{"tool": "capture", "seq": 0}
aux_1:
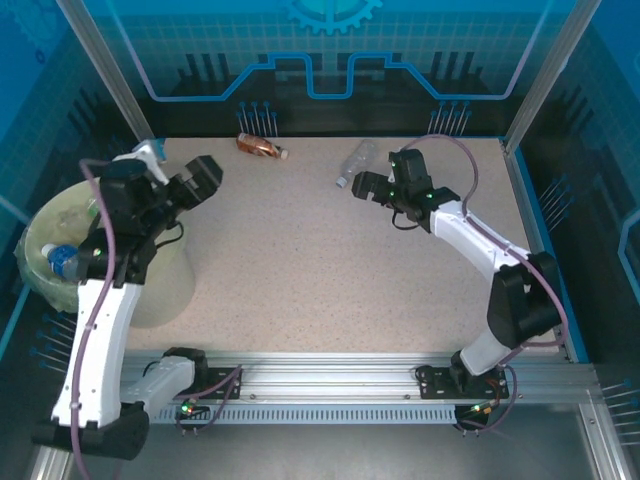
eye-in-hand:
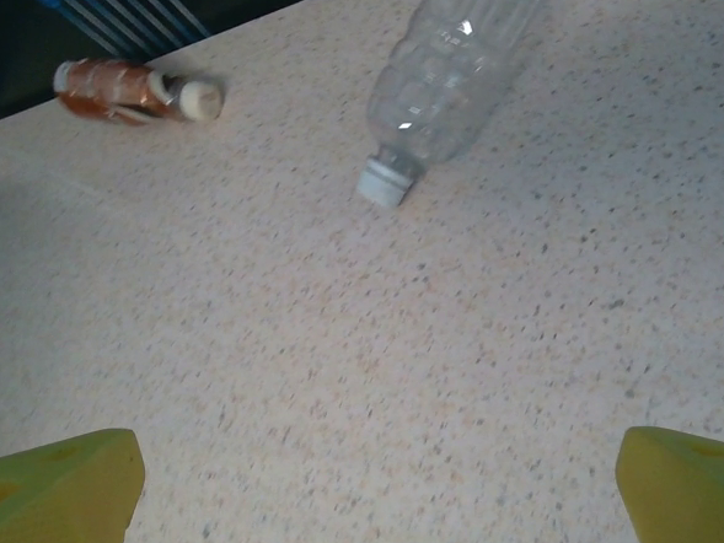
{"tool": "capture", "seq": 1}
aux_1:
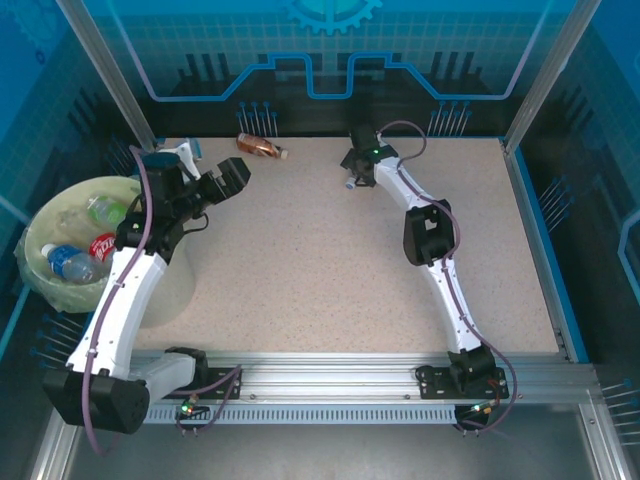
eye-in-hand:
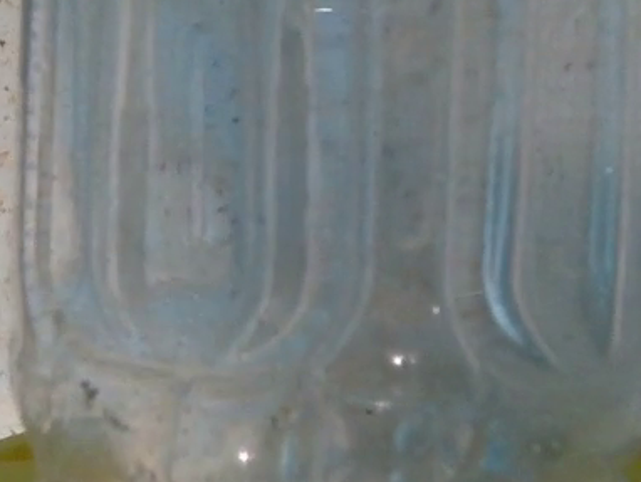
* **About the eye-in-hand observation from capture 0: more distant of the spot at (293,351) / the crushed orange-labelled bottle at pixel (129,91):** the crushed orange-labelled bottle at pixel (129,91)
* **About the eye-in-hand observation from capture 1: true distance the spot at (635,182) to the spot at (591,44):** 2.1 centimeters
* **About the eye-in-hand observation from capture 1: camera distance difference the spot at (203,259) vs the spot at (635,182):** 2.2 centimeters
